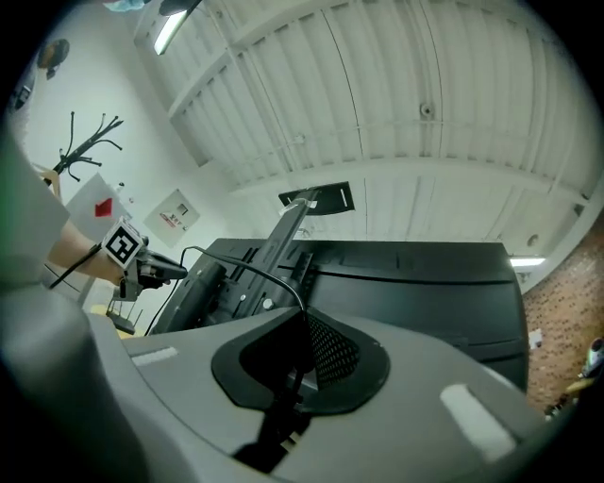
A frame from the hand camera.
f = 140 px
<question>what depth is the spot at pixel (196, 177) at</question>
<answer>159.0 cm</answer>
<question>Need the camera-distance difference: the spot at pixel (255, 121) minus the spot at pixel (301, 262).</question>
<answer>92.0 cm</answer>
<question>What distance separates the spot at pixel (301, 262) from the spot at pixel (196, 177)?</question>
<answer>212.9 cm</answer>
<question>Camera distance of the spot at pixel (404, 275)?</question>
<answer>23.8 cm</answer>
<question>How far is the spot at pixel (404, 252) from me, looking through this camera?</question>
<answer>28.4 cm</answer>
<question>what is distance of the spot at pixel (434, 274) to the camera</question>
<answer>21.4 cm</answer>
